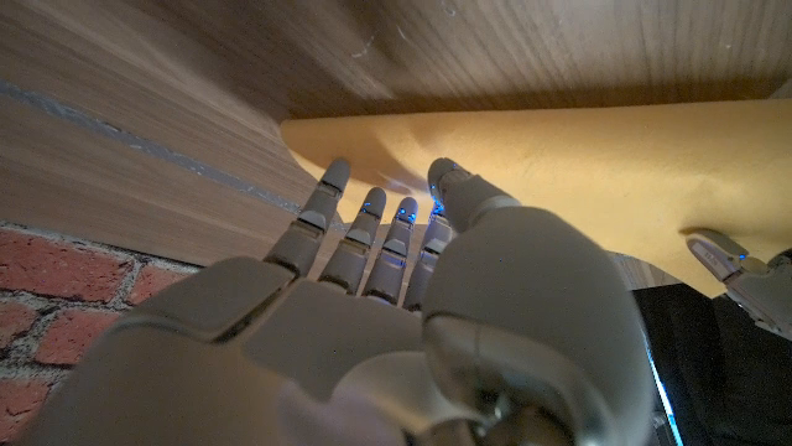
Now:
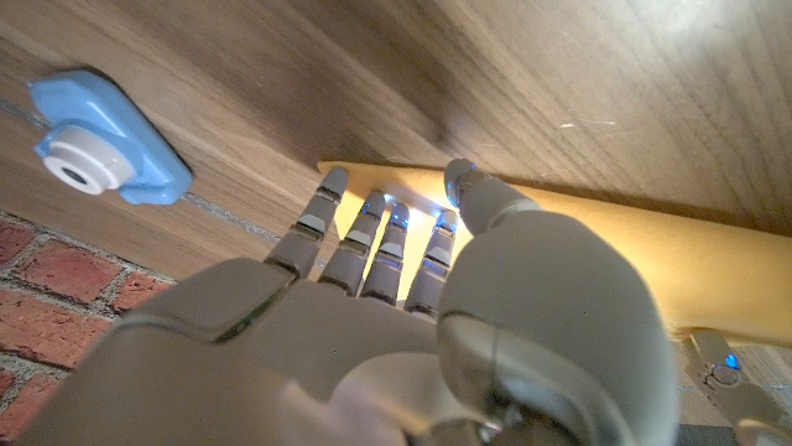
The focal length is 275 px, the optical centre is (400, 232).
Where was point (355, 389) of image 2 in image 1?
moved
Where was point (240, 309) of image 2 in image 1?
on the gripper
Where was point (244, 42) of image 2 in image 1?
out of view
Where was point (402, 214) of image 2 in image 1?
moved
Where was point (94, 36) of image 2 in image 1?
out of view
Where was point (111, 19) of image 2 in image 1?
out of view
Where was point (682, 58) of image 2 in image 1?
out of view
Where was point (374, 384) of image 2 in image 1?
moved
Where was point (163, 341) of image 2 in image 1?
on the gripper
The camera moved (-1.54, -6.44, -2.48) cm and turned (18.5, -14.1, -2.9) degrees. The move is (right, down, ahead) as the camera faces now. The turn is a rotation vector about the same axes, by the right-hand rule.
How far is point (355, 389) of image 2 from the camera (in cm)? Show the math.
In image 1: it moved, so can't triangulate
Estimated depth ≈ 5.3 cm
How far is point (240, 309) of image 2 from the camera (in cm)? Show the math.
In image 1: it moves with the camera, so can't triangulate
Estimated depth ≈ 6.1 cm
